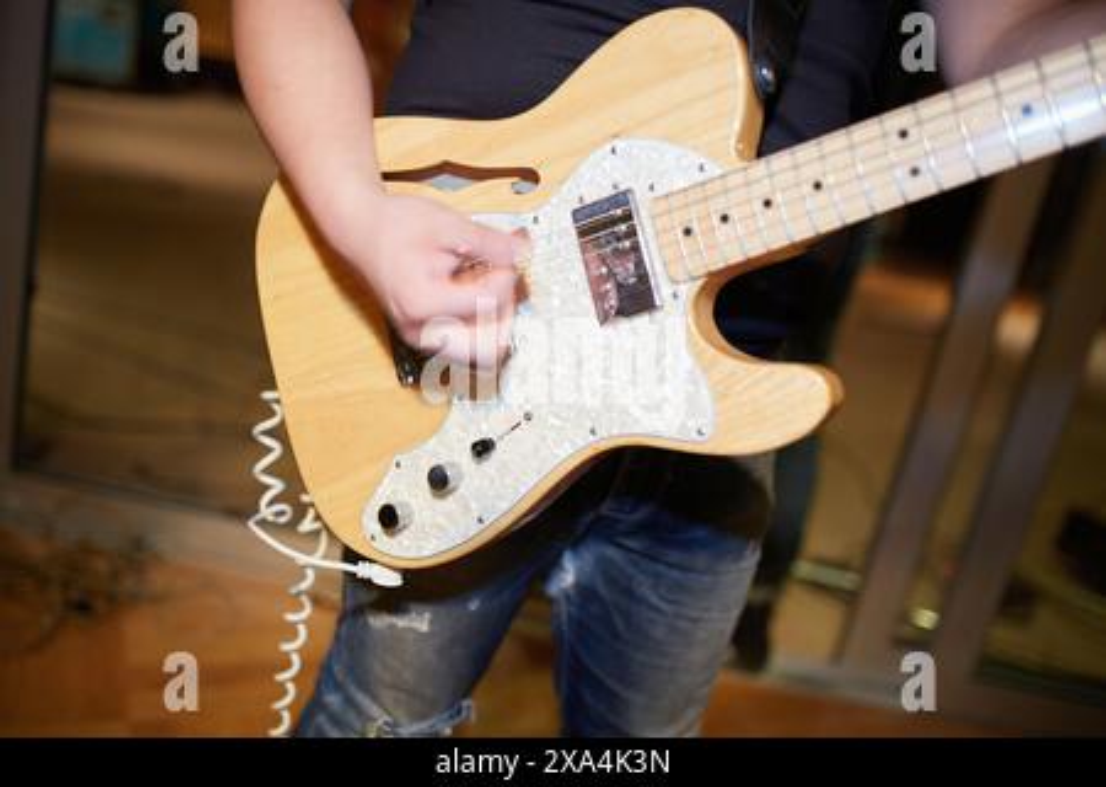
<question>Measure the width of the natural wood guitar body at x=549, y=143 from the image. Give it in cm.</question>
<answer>27.5 centimeters</answer>
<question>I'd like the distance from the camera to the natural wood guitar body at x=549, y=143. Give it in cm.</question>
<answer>101.8 centimeters</answer>
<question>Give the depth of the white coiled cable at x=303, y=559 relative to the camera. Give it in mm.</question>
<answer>1084 millimeters</answer>
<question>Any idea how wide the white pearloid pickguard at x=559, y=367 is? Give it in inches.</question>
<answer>8.4 inches</answer>
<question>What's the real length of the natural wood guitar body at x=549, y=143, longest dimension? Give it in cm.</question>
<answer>39.4 centimeters</answer>
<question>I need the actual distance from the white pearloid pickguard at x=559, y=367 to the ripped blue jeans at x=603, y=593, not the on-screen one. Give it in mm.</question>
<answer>217 millimeters</answer>
